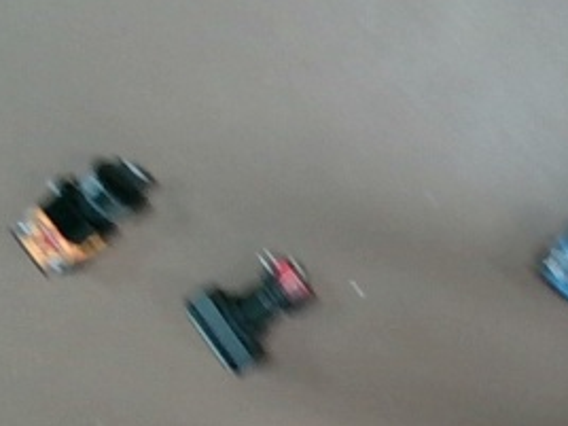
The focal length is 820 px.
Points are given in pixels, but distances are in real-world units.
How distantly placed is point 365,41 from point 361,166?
0.07 metres

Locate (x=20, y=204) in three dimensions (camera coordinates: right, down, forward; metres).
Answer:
(-0.155, -0.004, 0.513)

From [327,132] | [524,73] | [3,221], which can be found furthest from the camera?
[3,221]

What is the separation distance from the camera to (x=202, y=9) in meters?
0.48

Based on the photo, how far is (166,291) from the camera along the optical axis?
0.49m

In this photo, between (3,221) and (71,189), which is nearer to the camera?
(71,189)

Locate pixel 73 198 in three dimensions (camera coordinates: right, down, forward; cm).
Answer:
(-11.5, -0.7, 47.4)

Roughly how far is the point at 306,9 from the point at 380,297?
165 millimetres

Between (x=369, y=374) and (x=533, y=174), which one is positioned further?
(x=369, y=374)

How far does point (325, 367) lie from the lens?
0.47 meters

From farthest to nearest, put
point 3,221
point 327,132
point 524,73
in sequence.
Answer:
point 3,221 > point 327,132 > point 524,73

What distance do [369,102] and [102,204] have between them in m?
0.16

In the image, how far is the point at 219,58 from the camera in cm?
47.6

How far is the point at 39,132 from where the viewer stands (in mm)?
507

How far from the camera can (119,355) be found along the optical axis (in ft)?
1.66

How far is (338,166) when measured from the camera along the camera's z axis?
0.46 meters

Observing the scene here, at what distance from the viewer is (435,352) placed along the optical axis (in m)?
0.46

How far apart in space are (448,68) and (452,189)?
0.216ft

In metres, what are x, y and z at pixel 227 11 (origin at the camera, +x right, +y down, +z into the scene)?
(-0.030, -0.111, 0.473)

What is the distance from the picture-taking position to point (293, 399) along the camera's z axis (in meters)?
0.48

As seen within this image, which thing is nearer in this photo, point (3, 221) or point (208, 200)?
point (208, 200)

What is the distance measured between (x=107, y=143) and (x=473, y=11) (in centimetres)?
22.2

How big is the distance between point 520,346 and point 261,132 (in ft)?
0.62
